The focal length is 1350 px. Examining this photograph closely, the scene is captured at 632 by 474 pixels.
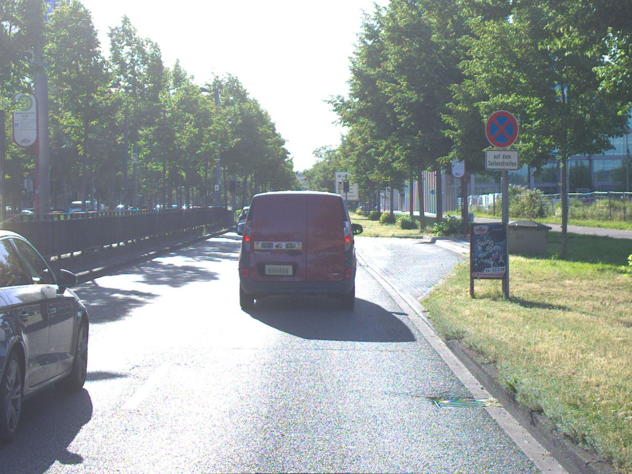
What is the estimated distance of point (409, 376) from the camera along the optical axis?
12.7 m

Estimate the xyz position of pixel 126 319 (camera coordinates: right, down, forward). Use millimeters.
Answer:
(-2516, 1090, 17968)

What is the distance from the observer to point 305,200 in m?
19.4

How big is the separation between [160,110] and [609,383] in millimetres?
34321

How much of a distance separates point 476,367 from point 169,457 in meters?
5.60

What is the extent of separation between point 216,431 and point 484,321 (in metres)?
7.22

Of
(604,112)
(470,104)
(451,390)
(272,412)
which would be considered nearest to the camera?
(272,412)

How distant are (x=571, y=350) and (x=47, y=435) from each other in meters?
5.47

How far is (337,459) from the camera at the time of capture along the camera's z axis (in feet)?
27.7

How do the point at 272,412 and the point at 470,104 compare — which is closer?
the point at 272,412

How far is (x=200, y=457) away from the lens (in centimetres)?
853

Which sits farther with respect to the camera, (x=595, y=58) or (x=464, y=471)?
(x=595, y=58)

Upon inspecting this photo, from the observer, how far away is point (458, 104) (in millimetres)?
51523

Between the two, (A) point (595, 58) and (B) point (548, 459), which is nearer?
(B) point (548, 459)

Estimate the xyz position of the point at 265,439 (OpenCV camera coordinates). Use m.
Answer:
(-0.34, 1.37, 9.23)

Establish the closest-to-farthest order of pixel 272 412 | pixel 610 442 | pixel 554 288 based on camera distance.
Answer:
pixel 610 442 < pixel 272 412 < pixel 554 288

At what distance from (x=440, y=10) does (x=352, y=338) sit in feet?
124

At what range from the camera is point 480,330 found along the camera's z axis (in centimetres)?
1478

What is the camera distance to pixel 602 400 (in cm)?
957

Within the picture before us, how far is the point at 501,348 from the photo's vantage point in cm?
1298

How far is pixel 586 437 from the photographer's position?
8.30 metres

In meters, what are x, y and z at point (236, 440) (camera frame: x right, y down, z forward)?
(-0.54, 1.36, 9.13)

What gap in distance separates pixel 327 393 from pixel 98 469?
3803 mm
